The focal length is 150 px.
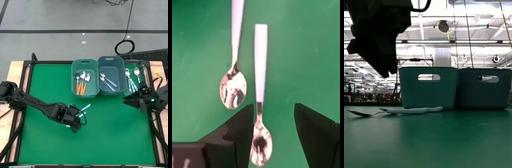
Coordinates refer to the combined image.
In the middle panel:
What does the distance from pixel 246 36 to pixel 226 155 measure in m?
0.15

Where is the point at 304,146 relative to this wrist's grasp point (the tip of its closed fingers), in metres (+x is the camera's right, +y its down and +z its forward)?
(0.016, 0.017, -0.022)

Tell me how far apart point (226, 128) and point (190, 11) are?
158 millimetres

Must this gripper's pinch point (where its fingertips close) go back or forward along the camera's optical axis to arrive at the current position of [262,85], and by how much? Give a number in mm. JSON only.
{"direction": "forward", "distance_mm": 66}

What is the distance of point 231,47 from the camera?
17.5cm

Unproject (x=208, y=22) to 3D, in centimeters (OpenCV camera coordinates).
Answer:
(-5.4, -7.1, 17.4)

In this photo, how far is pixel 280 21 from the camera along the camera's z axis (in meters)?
0.18

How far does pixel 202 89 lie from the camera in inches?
6.75

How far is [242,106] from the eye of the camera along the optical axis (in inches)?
6.83

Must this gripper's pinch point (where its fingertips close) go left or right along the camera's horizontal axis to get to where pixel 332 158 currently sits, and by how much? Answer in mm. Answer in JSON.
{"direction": "right", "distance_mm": 18}

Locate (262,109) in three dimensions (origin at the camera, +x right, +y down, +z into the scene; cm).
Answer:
(0.7, 2.9, 17.5)

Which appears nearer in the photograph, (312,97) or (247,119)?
(247,119)

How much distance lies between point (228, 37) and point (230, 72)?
40 mm

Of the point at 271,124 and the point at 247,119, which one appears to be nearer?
the point at 247,119

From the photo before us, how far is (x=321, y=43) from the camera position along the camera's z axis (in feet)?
0.60

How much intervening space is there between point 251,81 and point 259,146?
0.245ft

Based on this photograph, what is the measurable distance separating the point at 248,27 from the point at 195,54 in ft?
0.22

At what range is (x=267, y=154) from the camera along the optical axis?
17.4 centimetres

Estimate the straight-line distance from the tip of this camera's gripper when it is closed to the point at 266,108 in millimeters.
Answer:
68

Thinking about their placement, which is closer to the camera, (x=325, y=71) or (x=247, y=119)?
(x=247, y=119)

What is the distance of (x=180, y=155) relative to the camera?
3.6cm

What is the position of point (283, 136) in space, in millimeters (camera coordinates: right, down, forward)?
(33, 62, 177)

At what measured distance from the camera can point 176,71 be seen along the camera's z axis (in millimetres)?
170

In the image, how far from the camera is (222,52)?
6.86 inches

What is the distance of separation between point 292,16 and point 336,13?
5.7 centimetres
